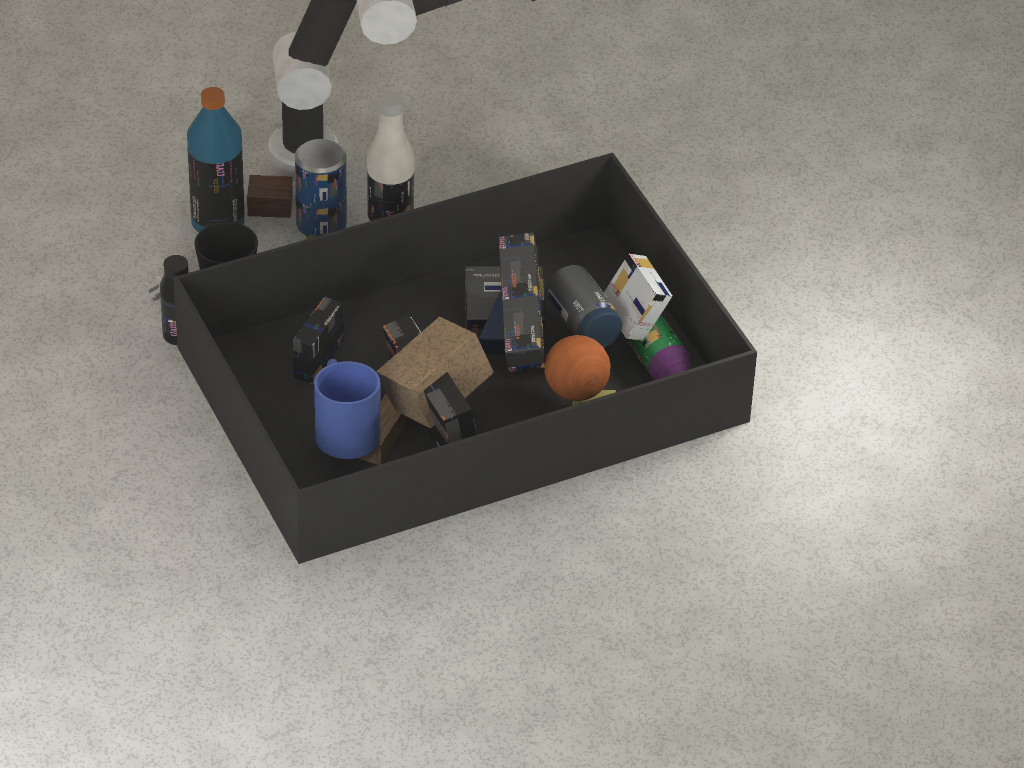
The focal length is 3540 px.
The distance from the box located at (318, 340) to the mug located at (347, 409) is nineteen centimetres.
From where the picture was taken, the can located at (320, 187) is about four hundred fifty centimetres away.
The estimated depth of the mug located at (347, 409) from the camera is four hundred eighteen centimetres.
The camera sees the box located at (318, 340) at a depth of four hundred thirty-five centimetres.
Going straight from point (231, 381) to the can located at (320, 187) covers thirty-nine centimetres.
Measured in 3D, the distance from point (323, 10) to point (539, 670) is ninety-five centimetres.
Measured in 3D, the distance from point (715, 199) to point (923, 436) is forty-nine centimetres.
